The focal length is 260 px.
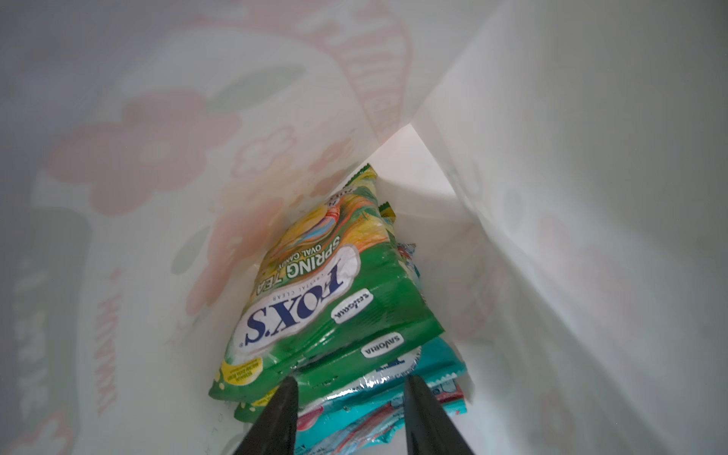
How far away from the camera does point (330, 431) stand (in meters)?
0.167

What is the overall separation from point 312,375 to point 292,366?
0.046 ft

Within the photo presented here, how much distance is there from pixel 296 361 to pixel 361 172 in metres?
0.135

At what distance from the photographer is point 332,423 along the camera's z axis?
0.545 feet

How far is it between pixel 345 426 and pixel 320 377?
0.118 ft

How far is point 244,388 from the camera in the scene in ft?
0.535

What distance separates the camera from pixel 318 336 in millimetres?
155

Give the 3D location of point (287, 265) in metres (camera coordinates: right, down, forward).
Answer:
(-0.046, 0.014, 0.186)

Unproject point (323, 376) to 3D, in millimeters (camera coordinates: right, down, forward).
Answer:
(-17, 77, 159)

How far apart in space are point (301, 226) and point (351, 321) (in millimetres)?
83

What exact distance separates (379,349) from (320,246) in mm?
74

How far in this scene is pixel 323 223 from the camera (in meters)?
0.188

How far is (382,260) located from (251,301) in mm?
103

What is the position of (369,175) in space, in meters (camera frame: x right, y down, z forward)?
(0.015, -0.052, 0.204)

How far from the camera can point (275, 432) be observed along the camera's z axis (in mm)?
68

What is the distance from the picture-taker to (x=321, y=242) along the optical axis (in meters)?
0.180

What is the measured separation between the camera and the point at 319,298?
16.2 cm

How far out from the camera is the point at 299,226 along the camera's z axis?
20.1cm
